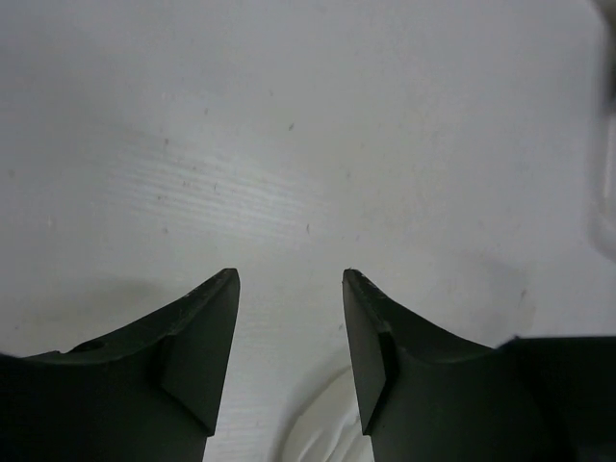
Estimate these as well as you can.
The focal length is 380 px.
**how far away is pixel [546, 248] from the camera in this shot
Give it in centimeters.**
That's 44.0cm.

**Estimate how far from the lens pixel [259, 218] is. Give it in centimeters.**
22.3cm or so.

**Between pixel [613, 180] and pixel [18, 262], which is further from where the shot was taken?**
That's pixel [613, 180].

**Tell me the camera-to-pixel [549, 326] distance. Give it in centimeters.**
I'd estimate 44.7cm.

